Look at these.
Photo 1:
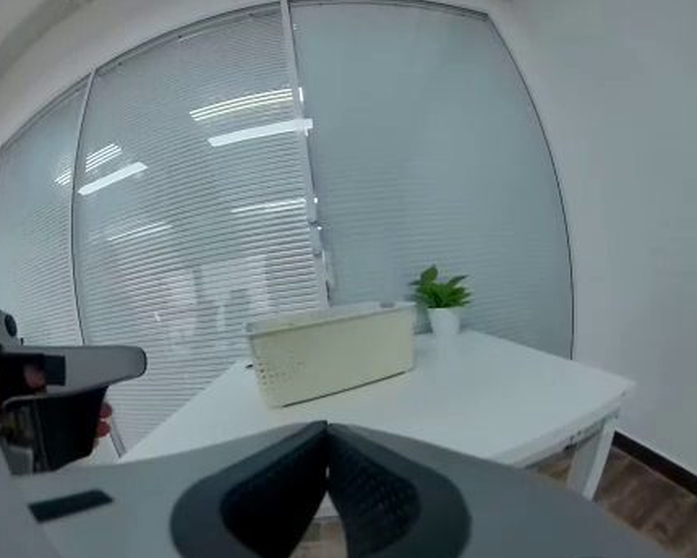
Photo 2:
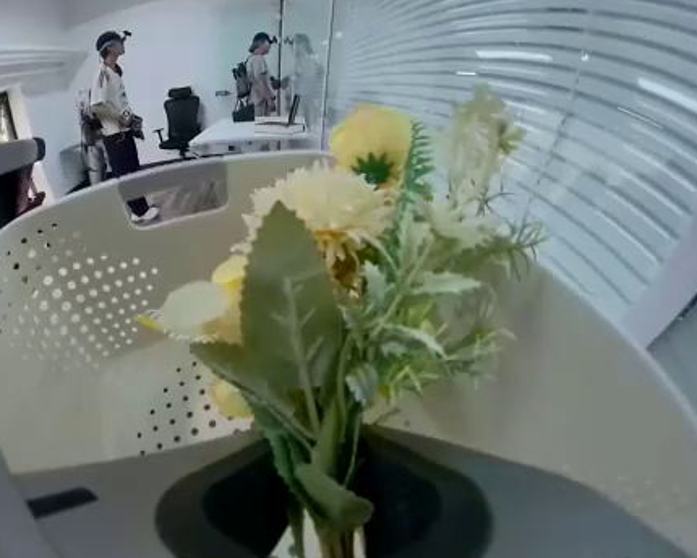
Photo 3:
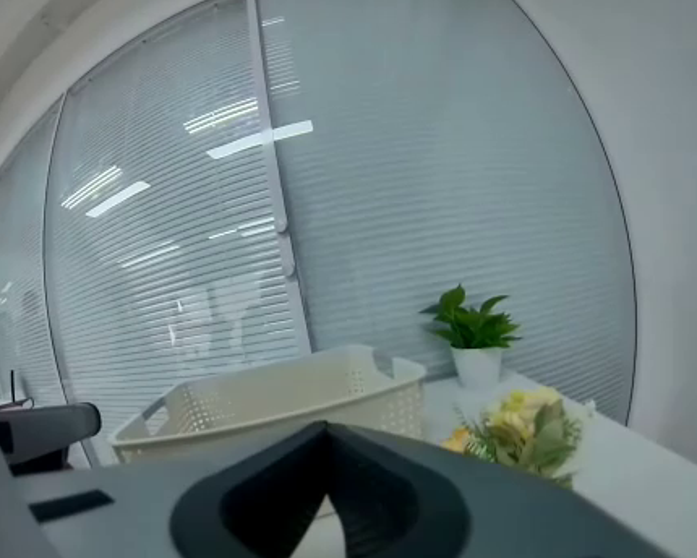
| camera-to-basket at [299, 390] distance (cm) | 41.7 |
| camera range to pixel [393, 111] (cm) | 59.6 |
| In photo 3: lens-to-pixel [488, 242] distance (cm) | 57.0 |
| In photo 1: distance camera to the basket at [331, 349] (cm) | 41.9 |
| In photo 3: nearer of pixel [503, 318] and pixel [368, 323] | pixel [503, 318] |
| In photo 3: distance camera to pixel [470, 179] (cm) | 58.0 |
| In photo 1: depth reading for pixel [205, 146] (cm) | 79.1 |
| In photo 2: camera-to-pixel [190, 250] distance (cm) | 16.4 |
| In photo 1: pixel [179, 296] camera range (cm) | 77.0 |
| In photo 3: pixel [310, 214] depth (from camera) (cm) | 58.7 |
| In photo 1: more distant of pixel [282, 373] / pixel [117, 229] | pixel [117, 229] |
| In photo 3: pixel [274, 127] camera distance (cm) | 60.5 |
